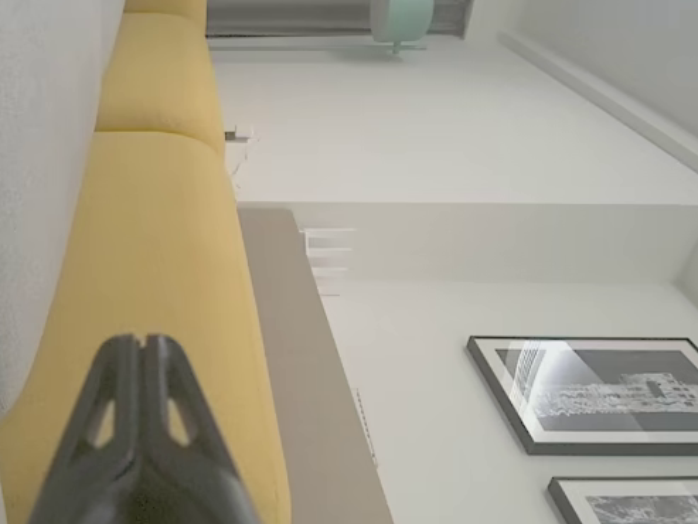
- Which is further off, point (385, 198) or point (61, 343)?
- point (385, 198)
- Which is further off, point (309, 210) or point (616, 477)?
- point (309, 210)
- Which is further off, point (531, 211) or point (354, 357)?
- point (531, 211)
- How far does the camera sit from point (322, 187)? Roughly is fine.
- approximately 2.2 m
